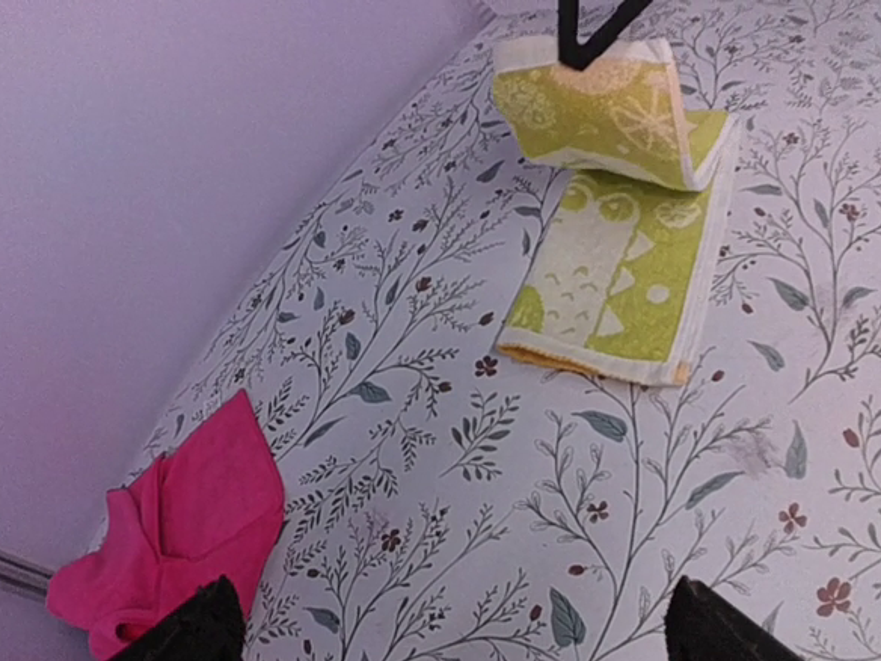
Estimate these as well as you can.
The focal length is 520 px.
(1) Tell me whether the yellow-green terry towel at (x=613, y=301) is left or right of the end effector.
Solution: right
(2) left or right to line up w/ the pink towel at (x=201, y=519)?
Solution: left
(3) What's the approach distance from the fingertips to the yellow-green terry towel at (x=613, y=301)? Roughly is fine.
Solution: 24 centimeters
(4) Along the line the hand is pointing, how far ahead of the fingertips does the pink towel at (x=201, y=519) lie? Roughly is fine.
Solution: 22 centimeters
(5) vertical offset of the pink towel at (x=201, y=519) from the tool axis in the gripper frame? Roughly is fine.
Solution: down by 20 centimeters
